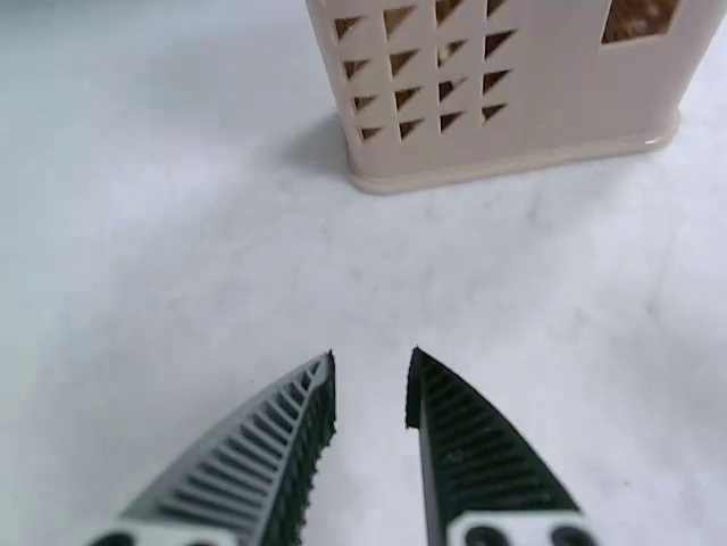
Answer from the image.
The beige basket at pixel 545,102 is at a depth of 18.7 cm.
The white tabletop at pixel 149,228 lies at roughly 23.6 cm from the camera.
Looking through the camera, the spot at pixel 721,527 is about 14.3 cm away.
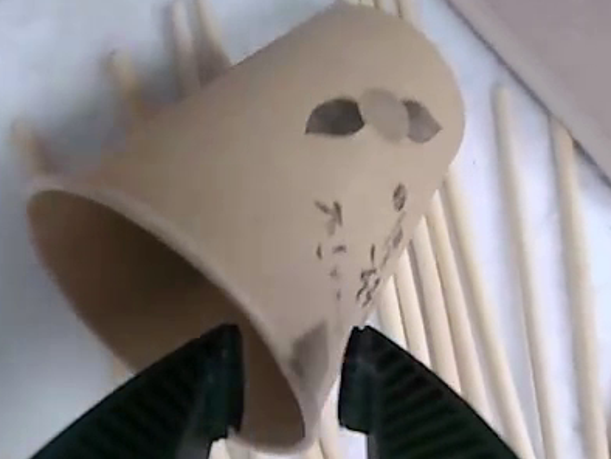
The spot at pixel 233,51 is at a depth of 21.7 cm.
The chopsticks at pixel 461,295 lies at roughly 21.1 cm from the camera.
Looking through the camera, the spot at pixel 360,408 is about 11.9 cm away.
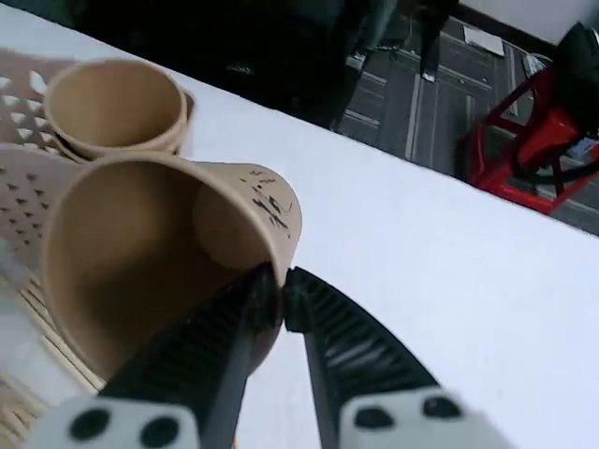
The spot at pixel 147,368 is at a depth of 9.0 cm.
The spot at pixel 54,115 lies at roughly 23.0 cm from the camera.
Looking through the camera, the spot at pixel 512,81 is about 188.0 cm away.
